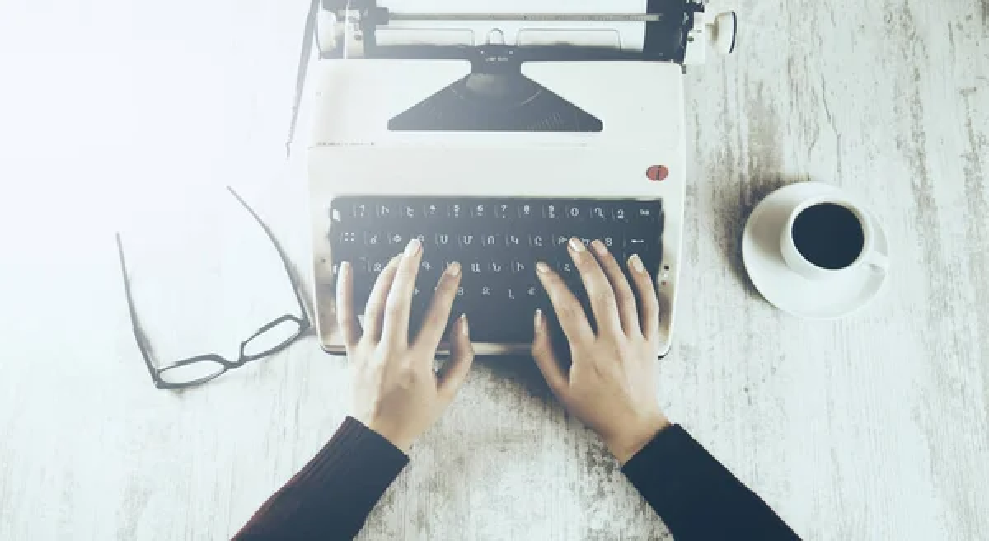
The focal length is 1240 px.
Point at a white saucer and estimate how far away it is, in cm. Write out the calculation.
Location: (793, 282)
Edges: (750, 216), (856, 310)
Apparent size = √((856 - 750)² + (310 - 216)²) = 142 px
Physical size ≈ 11.4 cm
Depth = focal length · physical size / apparent size = 1240 · 11.4 / 142 = 99.5 cm
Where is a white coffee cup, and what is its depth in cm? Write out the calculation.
Location: (834, 241)
Edges: (782, 233), (887, 256)
Apparent size = √((887 - 782)² + (256 - 233)²) = 107 px
Physical size ≈ 8.3 cm
Depth = focal length · physical size / apparent size = 1240 · 8.3 / 107 = 96.2 cm
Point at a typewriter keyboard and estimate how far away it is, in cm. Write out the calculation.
Location: (488, 249)
Edges: (333, 253), (660, 246)
Apparent size = √((660 - 333)² + (253 - 246)²) = 327 px
Physical size ≈ 25.0 cm
Depth = focal length · physical size / apparent size = 1240 · 25.0 / 327 = 94.8 cm
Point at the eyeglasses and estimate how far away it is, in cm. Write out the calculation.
Location: (215, 362)
Edges: (145, 362), (302, 299)
Apparent size = √((302 - 145)² + (362 - 299)²) = 169 px
Physical size ≈ 13.9 cm
Depth = focal length · physical size / apparent size = 1240 · 13.9 / 169 = 102.0 cm
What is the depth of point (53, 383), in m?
1.028
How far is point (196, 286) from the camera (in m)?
1.042
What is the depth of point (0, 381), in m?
1.030
